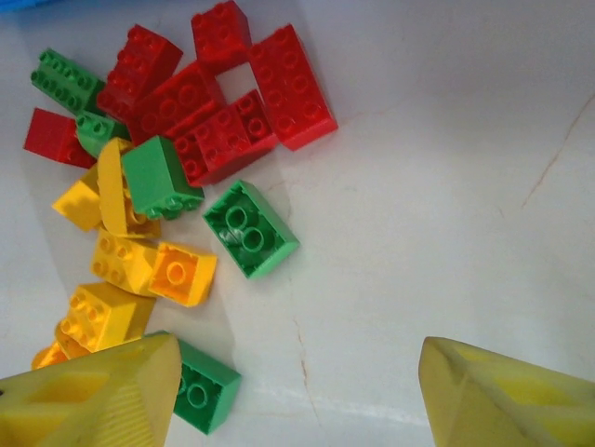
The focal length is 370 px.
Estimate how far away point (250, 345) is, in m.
0.22
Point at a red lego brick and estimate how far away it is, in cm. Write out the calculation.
Position in the image: (298, 112)
Edge pixels: (266, 38), (311, 140)
Apparent size = sqrt((311 - 266)**2 + (140 - 38)**2) = 111 px
Actual size ~ 6.4 cm
Distance from the camera = focal length * actual size / apparent size = 370 * 6.4 / 111 = 21.3 cm
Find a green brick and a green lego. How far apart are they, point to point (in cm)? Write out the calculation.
Green brick: at (243, 219), depth ~ 21.4 cm
Green lego: at (160, 188), depth ~ 21.5 cm
Offset across the image ~ 5.2 cm
Depth offset = 21.5 - 21.4 = 0.1 cm
Distance = sqrt(offset across the image**2 + depth offset**2) = sqrt(5.2**2 + 0.1**2) = 5.2 cm
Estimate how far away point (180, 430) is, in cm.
23.6
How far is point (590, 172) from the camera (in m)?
0.17
